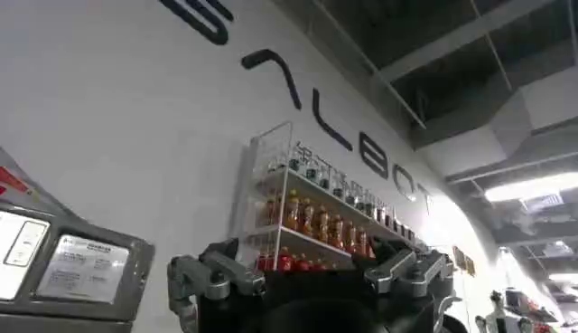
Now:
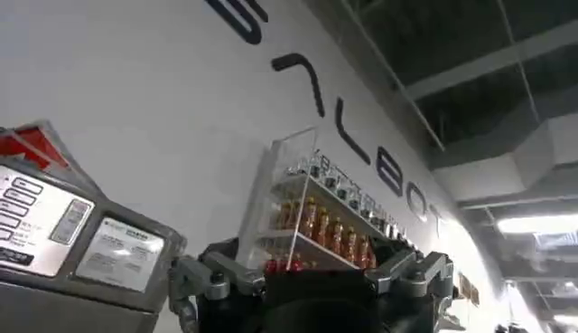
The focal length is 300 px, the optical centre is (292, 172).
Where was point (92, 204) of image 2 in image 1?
[47, 224]
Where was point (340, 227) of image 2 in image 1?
[326, 216]
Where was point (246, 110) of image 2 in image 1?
[219, 112]
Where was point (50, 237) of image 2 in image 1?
[4, 261]
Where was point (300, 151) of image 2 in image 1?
[278, 146]
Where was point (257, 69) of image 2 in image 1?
[227, 69]
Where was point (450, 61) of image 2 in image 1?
[420, 40]
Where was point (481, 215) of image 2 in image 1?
[469, 188]
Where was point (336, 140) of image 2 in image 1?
[316, 131]
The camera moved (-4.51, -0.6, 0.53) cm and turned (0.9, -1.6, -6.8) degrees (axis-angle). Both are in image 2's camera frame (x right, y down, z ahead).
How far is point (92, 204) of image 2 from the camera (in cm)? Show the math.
Same point in image 1: (47, 224)
Lens distortion: small
With the camera's turn undone = (47, 224) rotated by (-0.9, 1.6, 6.8) degrees = (56, 199)
Parallax in x = 56 − 92 = -36 px
Pixels from centre = 56 − 292 = -236 px
Depth = (focal length × move right − pixels from centre × move ahead) / parallax = (300 × (-4.51) − (-236) × 0.53) / (-36) = (-1353 − (-125.08)) / (-36) = -1227.92 / (-36) = 34.1 cm
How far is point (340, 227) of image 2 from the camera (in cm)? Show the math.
Same point in image 1: (326, 216)
Lens distortion: small
With the camera's turn undone = (326, 216) rotated by (-0.9, 1.6, 6.8) degrees = (329, 225)
Parallax in x = 329 − 340 = -11 px
Pixels from centre = 329 − 292 = 37 px
Depth = (focal length × move right − pixels from centre × move ahead) / parallax = (300 × (-4.51) − 37 × 0.53) / (-11) = (-1353 − 19.61) / (-11) = -1372.61 / (-11) = 124.8 cm
